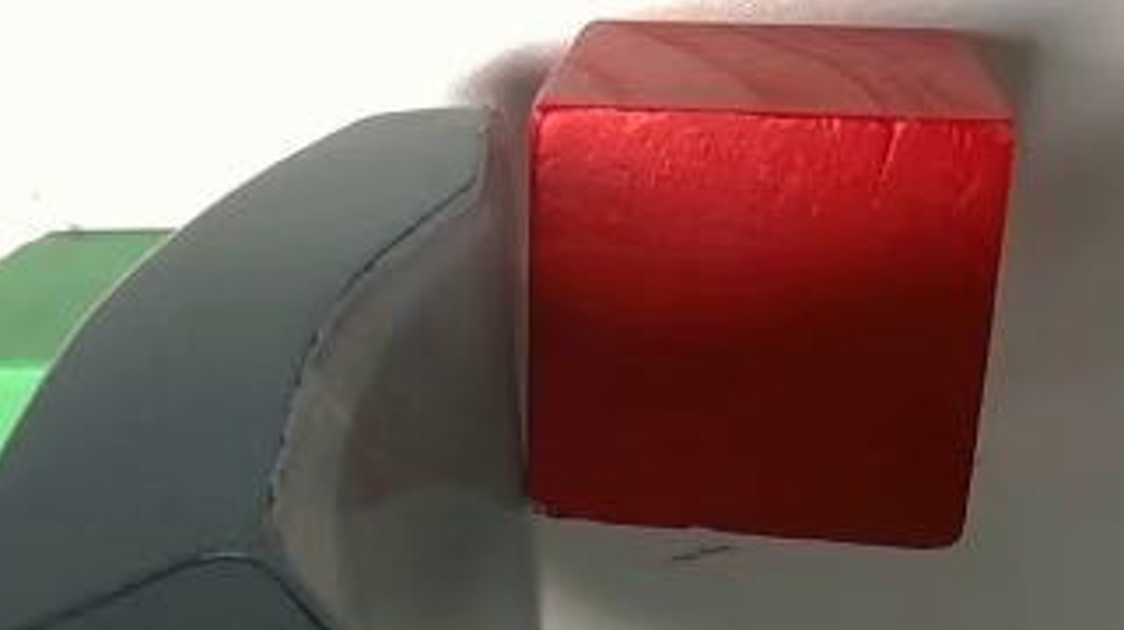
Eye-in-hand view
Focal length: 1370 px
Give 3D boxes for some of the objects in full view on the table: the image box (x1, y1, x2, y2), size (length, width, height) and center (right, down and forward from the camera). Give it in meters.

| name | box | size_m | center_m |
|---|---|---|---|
| red wooden cube | [525, 21, 1015, 546] | [0.041, 0.039, 0.040] | [0.019, -0.007, 0.136] |

